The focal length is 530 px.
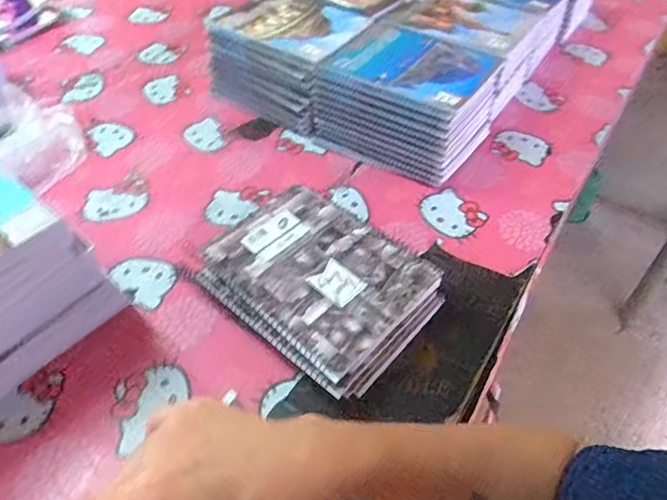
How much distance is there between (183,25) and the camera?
1.035m

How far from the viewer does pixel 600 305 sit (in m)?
1.685

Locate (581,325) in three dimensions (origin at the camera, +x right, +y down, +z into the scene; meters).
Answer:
(0.803, 0.245, 1.720)

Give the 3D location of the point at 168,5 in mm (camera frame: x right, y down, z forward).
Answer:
(-338, -505, 1074)

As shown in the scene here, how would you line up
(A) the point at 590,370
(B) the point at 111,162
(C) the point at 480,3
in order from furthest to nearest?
(A) the point at 590,370
(C) the point at 480,3
(B) the point at 111,162

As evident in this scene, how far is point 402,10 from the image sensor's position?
789 mm

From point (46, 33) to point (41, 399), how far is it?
81.5 cm

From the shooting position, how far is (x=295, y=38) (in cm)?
73.2

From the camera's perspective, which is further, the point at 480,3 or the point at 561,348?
the point at 561,348

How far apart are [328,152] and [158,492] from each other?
21.78 inches

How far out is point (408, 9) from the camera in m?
0.795

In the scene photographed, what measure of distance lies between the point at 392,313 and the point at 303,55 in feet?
1.281

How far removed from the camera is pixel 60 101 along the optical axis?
85.2 cm

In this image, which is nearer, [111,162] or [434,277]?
[434,277]

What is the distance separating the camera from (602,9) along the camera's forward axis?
1.090 m

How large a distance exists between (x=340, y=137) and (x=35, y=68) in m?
0.572

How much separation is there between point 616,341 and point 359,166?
1.368 m

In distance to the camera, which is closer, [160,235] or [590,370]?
[160,235]

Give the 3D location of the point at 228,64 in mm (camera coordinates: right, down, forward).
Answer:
(-157, -277, 783)

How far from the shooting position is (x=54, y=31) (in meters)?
1.029

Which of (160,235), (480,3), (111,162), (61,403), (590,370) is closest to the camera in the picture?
(61,403)

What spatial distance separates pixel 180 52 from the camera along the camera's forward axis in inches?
37.19

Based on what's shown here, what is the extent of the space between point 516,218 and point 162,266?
1.431 feet
